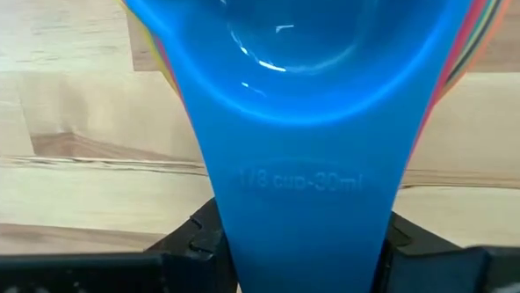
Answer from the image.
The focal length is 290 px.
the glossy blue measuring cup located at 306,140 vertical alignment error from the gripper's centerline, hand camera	up by 37 mm
